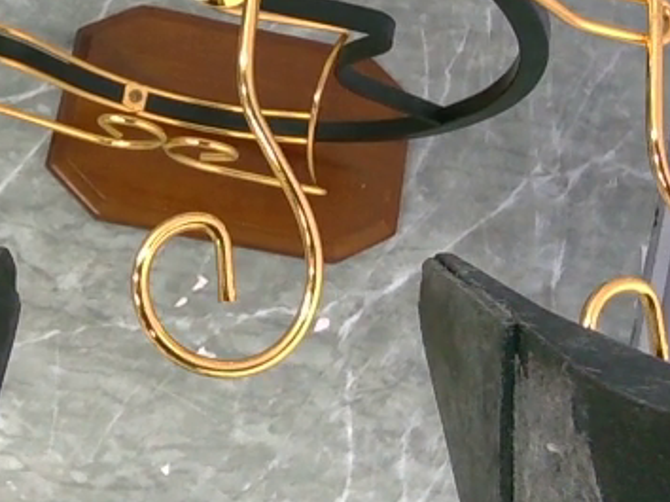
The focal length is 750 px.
Q: Which one is closer to the lens, the surface at 292,99 or the surface at 532,347, in this image?
A: The surface at 532,347.
Q: Camera distance of the surface at 110,201?
A: That's 42.7 centimetres.
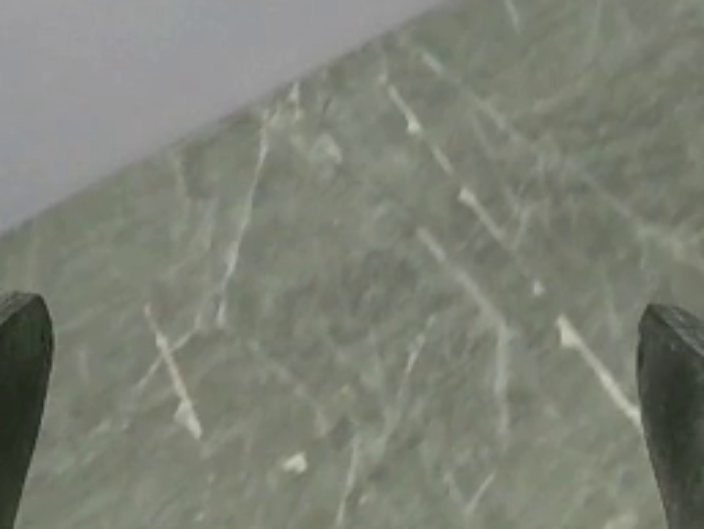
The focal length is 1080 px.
Q: Which one is closer to the lens, the surface at 127,116 or the surface at 513,343, in this image?
A: The surface at 513,343.
Q: Camera distance of the surface at 130,376?
A: That's 69.2 centimetres.
